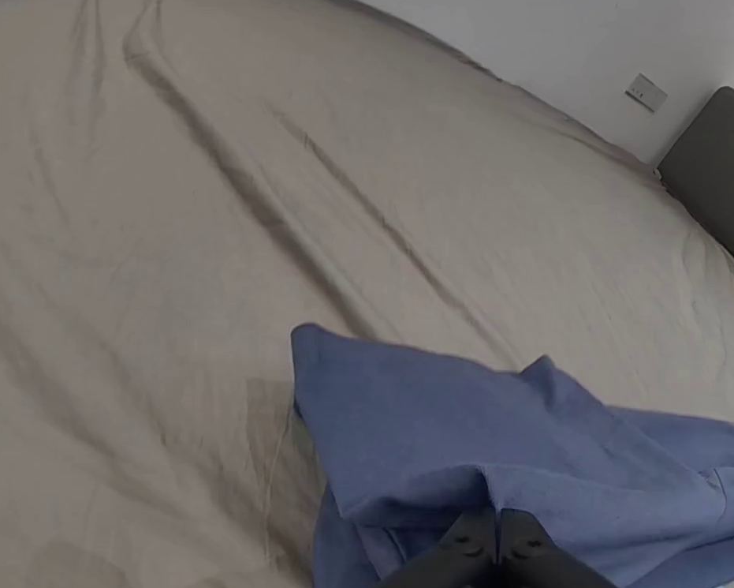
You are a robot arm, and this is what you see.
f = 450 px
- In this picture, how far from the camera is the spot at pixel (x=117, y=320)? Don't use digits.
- Twenty-three centimetres.
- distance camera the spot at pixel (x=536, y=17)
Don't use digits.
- One hundred twenty-one centimetres.
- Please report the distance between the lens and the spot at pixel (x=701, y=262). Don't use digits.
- Eighty-two centimetres.
